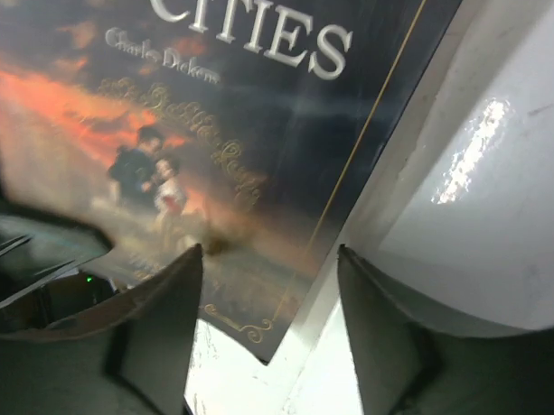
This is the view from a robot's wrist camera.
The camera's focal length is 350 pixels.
<question>Range to point x=145, y=83 in metres?</question>
<answer>0.118 metres</answer>
<question>Kindly provide the distance between point x=318, y=299 and point x=533, y=96. [metres]</question>
<answer>0.117 metres</answer>
<question>Estimate how far from the lens point x=153, y=207 is. [metres]</question>
<answer>0.143 metres</answer>
<question>Verify: point x=533, y=96 has smaller depth from the camera than point x=216, y=163.</question>
<answer>Yes</answer>
